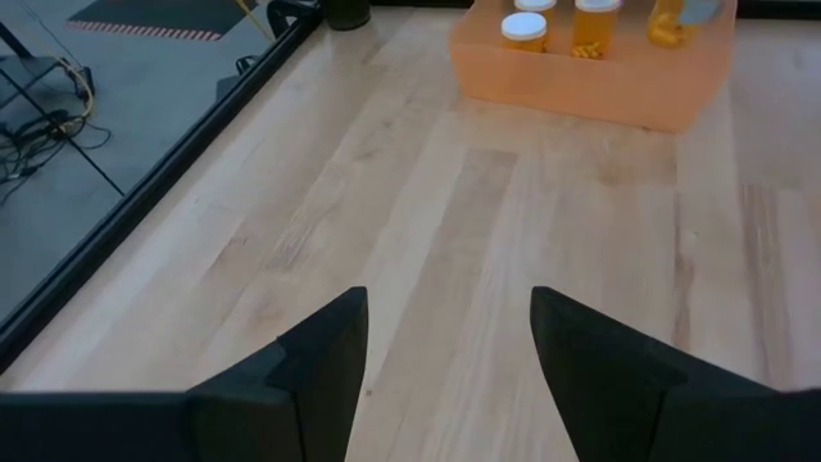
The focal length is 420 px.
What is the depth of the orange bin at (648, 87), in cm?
37.0
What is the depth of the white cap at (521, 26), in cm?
41.1
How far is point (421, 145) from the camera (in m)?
0.43
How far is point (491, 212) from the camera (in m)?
0.37
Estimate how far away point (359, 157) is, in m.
0.43
